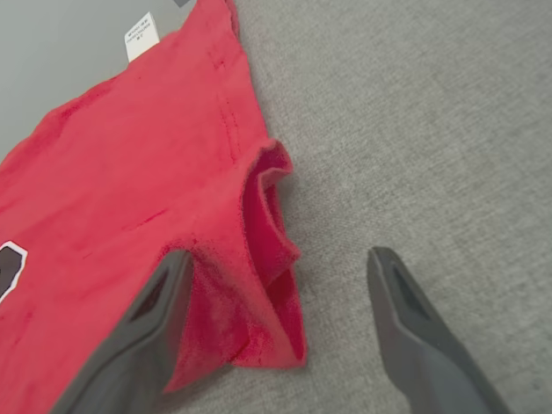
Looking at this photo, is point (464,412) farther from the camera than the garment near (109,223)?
No.
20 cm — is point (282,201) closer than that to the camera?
Yes.
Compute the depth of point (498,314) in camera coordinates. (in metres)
~0.091 m.
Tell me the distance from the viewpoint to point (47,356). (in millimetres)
~154 mm.
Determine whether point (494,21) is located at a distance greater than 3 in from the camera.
Yes.
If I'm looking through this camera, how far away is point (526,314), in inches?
~3.5 in.
